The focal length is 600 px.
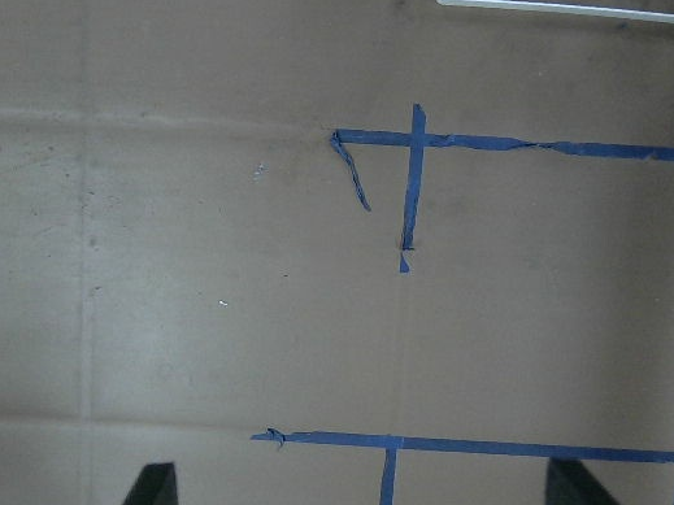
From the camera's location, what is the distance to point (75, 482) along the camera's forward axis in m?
0.49

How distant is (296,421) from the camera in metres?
0.49

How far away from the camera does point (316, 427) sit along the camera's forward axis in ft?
1.60

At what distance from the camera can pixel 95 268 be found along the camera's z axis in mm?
466

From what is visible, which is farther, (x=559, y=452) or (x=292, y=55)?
(x=559, y=452)

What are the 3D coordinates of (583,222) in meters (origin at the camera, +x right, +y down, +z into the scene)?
(0.190, -0.023, 0.474)

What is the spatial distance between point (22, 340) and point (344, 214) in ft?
0.90

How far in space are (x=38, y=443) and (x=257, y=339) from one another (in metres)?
0.20

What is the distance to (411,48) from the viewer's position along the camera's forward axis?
1.488 feet

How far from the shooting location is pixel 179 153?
457 millimetres

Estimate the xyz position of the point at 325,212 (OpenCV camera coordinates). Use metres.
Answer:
(-0.009, -0.031, 0.467)

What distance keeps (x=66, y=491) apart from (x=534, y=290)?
413 millimetres

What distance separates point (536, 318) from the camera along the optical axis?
48.2 centimetres

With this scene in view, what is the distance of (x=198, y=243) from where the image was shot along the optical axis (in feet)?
1.53

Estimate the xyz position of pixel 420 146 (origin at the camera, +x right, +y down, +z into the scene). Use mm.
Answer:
(63, -81, 463)

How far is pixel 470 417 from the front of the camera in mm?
491

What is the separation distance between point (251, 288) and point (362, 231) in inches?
3.87

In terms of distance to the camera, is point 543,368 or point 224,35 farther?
point 543,368

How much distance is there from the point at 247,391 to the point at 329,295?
0.10 metres

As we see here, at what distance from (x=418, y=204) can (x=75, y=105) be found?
27.1 cm
